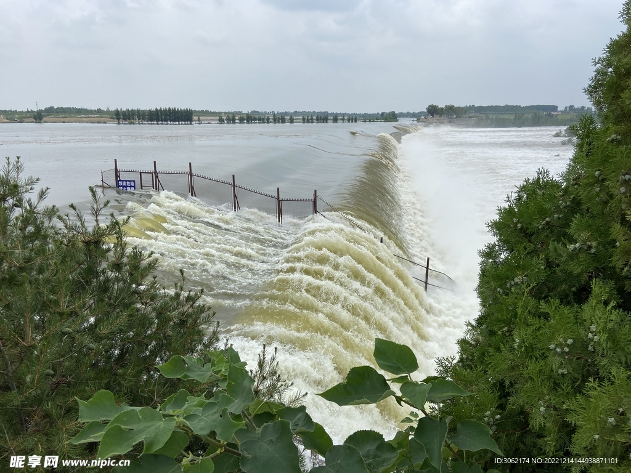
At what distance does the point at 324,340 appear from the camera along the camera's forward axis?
6.74 meters

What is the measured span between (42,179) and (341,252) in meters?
19.4

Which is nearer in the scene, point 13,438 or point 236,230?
point 13,438

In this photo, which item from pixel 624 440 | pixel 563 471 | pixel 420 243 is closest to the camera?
pixel 624 440

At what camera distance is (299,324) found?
7.07 m

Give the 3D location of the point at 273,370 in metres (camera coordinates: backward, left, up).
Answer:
(-3.39, 0.34, -1.09)

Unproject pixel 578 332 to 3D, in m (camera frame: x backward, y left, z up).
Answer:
(-1.74, -1.10, -0.40)

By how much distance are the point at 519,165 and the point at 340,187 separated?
1964 centimetres

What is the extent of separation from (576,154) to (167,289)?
22.8 feet

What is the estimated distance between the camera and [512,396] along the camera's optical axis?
2092mm

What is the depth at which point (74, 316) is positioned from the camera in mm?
2443

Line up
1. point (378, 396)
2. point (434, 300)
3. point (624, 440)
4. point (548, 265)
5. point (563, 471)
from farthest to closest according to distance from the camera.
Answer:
point (434, 300)
point (548, 265)
point (563, 471)
point (624, 440)
point (378, 396)

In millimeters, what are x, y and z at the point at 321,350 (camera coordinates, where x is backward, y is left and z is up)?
(-6465, -100, -1762)

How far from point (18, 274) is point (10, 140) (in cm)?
5280

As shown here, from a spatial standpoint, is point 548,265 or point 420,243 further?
point 420,243

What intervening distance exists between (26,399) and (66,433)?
0.89 ft

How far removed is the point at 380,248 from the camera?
37.4 ft

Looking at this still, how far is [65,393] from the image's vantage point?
2146mm

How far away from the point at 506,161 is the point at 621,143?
36.3m

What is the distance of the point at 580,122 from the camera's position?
2.81m

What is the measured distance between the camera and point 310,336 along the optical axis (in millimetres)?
6762

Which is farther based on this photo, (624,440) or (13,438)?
(13,438)

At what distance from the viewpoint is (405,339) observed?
8.31 metres
